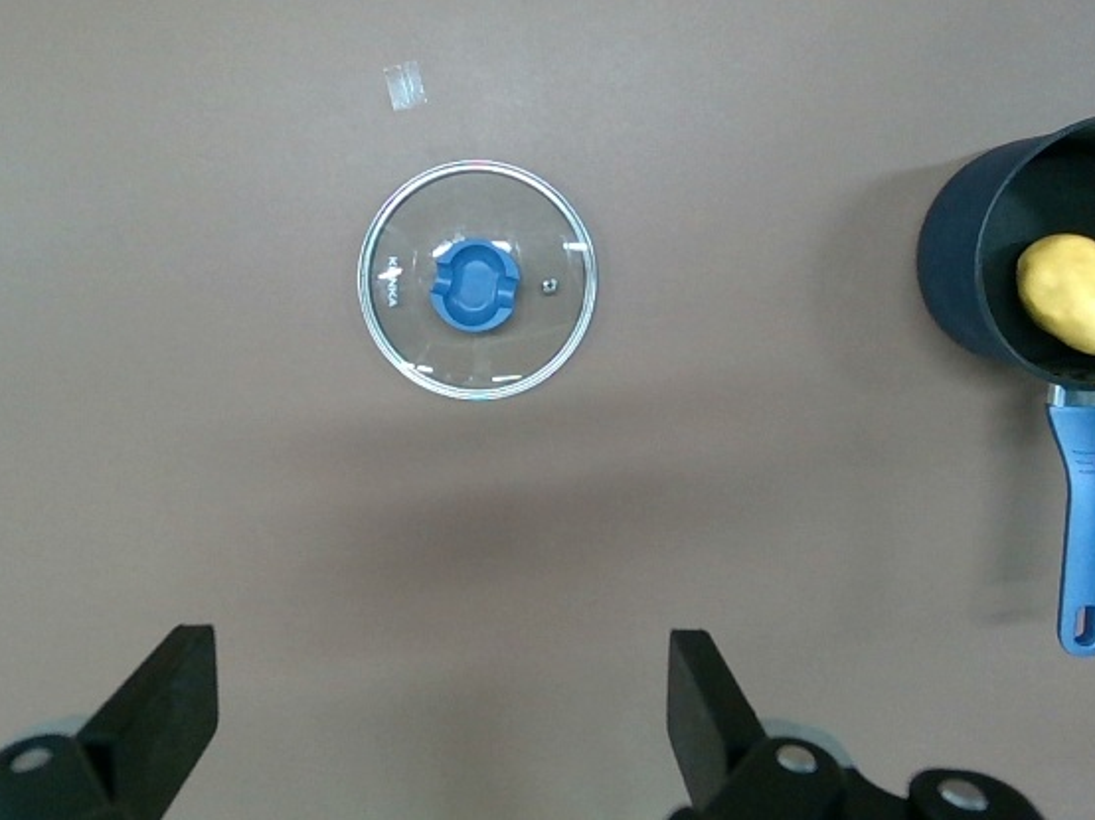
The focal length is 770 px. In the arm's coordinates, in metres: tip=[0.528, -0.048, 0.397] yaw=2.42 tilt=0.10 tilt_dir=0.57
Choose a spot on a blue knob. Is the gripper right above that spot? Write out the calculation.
Blue knob: at (477, 275)
Going straight down, the gripper lands at: (495, 339)
Gap right in the image ≈ -0.010 m
Gap up in the image ≈ 0.051 m
Image right, in the arm's axes = (cos(yaw), sin(yaw)) = (cos(2.42), sin(2.42)) = (-0.751, 0.661)
Image up, in the arm's axes = (-sin(yaw), cos(yaw)) = (-0.661, -0.751)
Move = gap right * image right + gap up * image up = -0.010 * (-0.751, 0.661) + 0.051 * (-0.661, -0.751) = (-0.026, -0.045) m
Goal = tip + move = (0.528, -0.048) + (-0.026, -0.045) = (0.502, -0.093) m
Length of the move = sqrt((-0.026)^2 + (-0.045)^2) = 0.052 m
Lined up (within 0.02 m)? 0.052 >= 0.02, so no
